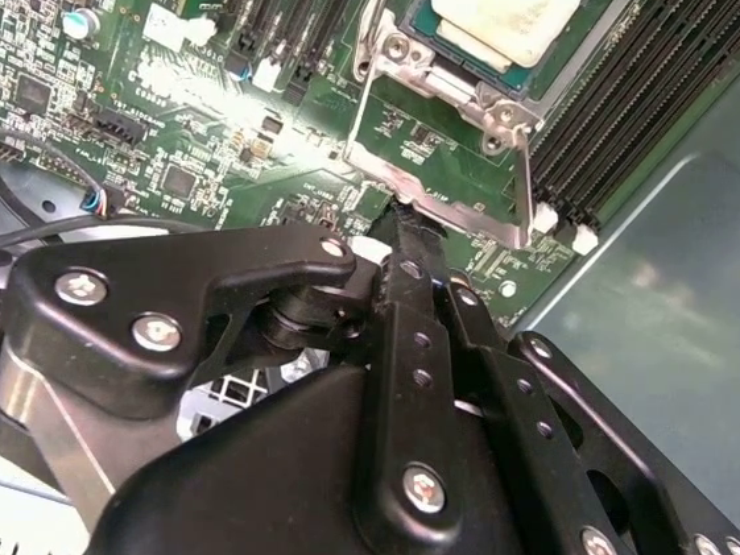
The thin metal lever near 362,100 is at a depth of 7 inches.
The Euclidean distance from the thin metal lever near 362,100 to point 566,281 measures 5 inches.
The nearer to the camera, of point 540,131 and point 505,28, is point 505,28.
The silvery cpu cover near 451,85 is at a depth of 7 inches.
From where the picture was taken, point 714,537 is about 3 inches away.
